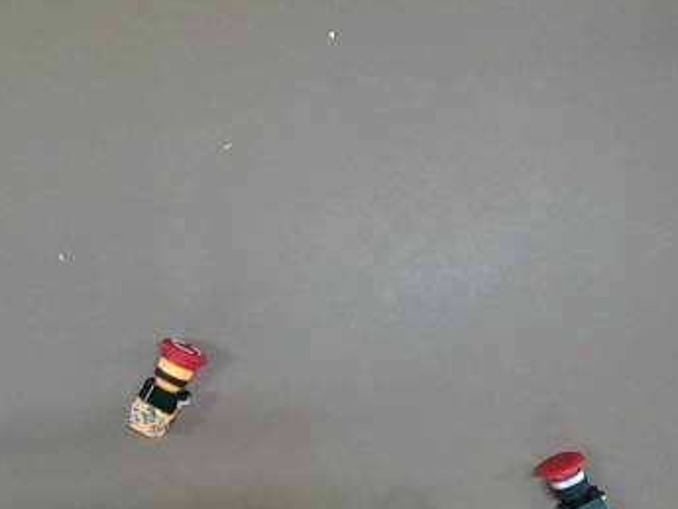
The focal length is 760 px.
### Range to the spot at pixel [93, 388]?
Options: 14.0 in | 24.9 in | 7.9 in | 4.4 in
24.9 in

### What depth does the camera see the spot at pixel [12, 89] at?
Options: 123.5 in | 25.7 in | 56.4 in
25.7 in

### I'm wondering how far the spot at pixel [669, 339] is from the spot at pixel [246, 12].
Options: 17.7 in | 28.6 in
17.7 in

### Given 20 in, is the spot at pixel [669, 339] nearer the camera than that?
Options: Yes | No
No

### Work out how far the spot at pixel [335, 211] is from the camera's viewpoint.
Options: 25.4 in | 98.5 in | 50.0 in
25.4 in

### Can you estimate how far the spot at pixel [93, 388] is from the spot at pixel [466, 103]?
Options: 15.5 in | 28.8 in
15.5 in

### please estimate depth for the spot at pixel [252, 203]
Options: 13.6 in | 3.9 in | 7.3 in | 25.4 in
25.4 in

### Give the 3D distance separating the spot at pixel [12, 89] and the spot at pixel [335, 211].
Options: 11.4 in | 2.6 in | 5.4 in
11.4 in

